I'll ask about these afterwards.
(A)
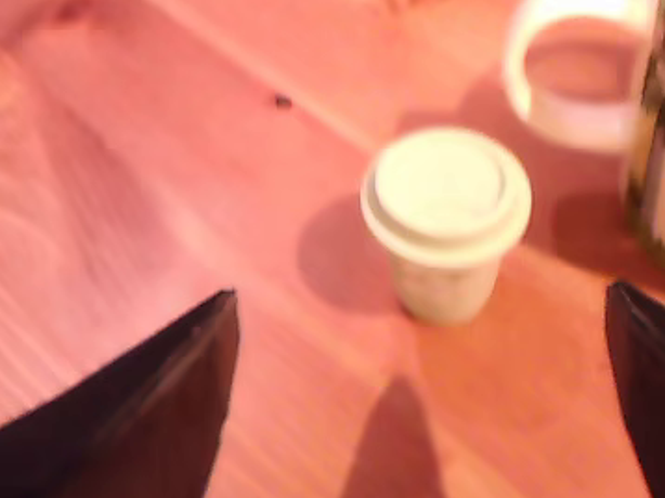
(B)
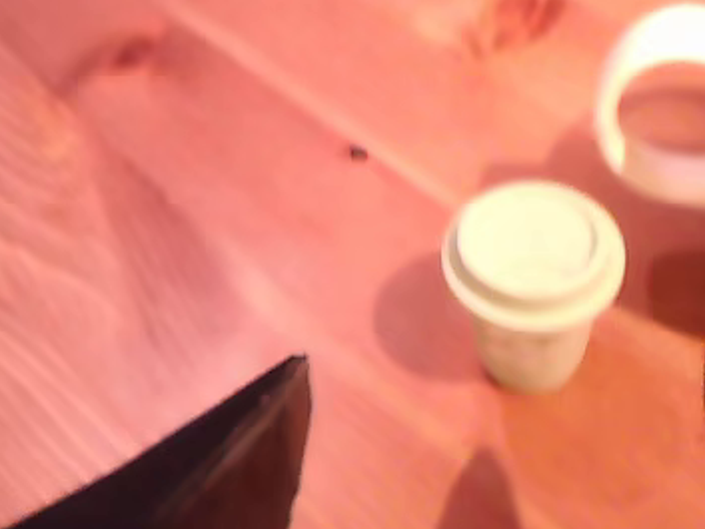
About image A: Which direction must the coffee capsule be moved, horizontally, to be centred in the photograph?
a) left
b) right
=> a
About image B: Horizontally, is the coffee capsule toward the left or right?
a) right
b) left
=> a
